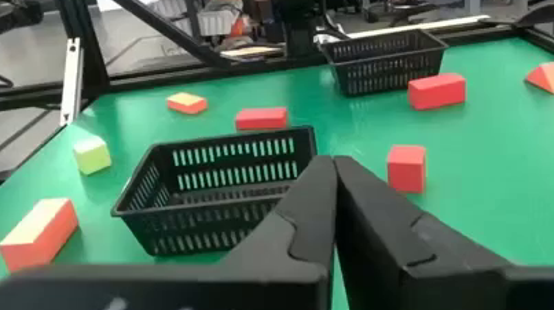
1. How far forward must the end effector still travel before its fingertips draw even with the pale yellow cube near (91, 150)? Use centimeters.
About 33.7cm along the axis.
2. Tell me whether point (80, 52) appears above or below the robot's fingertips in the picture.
In the picture, point (80, 52) is above the robot's fingertips.
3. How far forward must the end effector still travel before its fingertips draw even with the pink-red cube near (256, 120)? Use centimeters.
About 40.1cm along the axis.
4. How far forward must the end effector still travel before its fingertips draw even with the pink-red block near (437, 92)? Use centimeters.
About 39.8cm along the axis.
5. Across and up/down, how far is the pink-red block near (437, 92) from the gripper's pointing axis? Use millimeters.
You'd move 162mm to the right and 123mm down.
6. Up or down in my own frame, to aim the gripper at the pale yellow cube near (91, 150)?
Shift down.
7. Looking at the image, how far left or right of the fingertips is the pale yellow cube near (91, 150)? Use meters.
Should be 0.227m to the left.
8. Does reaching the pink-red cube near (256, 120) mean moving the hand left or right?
From what I can see, left.
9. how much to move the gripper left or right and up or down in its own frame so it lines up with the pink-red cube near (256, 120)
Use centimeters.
Move the gripper 5.2cm to the left and 15.9cm down.
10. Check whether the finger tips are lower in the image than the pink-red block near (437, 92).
Yes.
